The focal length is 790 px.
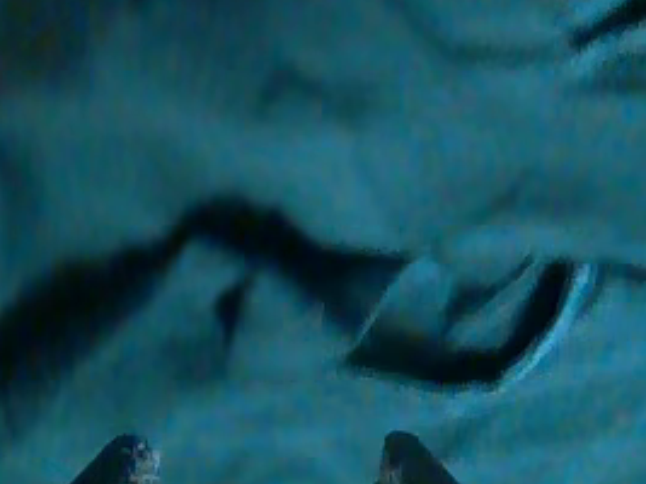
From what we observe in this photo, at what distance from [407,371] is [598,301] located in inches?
2.68

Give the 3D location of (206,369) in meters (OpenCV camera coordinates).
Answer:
(-0.030, 0.032, 0.199)

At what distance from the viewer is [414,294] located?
0.228 metres

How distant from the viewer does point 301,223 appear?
0.661 feet

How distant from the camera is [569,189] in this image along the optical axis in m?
0.245

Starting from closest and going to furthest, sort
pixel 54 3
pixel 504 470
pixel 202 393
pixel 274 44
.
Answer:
pixel 54 3 → pixel 274 44 → pixel 202 393 → pixel 504 470

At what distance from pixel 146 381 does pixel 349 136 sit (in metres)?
0.079

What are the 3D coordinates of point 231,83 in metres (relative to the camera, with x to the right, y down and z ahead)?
(-0.021, -0.036, 0.177)

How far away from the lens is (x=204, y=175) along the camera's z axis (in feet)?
0.601

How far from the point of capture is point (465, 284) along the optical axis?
0.236 metres

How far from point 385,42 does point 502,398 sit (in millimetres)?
122

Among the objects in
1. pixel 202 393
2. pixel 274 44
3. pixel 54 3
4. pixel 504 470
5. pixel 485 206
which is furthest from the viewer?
pixel 504 470

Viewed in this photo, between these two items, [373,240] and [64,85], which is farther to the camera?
[373,240]

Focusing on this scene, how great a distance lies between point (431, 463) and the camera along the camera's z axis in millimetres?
86

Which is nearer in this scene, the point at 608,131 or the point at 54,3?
the point at 54,3

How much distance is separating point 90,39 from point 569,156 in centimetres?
14.8

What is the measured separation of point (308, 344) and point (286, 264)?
0.070 ft

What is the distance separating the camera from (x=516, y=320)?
245 mm

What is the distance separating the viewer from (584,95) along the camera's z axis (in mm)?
234

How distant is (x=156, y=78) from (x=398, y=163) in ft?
0.235

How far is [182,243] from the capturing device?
187mm

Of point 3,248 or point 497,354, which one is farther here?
point 497,354

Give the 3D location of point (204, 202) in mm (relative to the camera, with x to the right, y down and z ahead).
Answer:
(-29, -10, 186)
